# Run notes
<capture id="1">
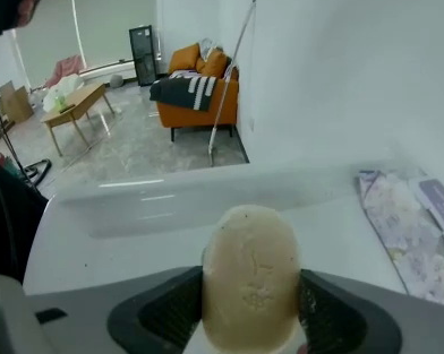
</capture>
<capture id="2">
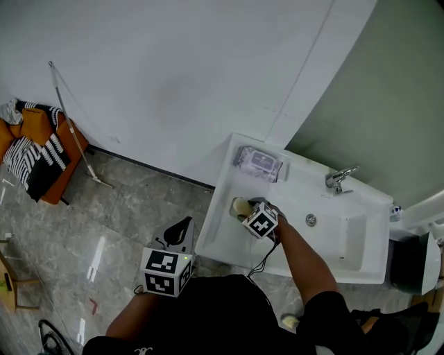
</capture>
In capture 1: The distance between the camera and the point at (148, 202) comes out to 0.18 meters.
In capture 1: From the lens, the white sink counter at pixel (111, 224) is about 0.16 meters away.
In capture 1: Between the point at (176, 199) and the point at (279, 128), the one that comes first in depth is the point at (176, 199).
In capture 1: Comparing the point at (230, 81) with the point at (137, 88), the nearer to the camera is the point at (230, 81).
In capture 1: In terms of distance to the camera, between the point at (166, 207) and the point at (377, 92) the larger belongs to the point at (377, 92).
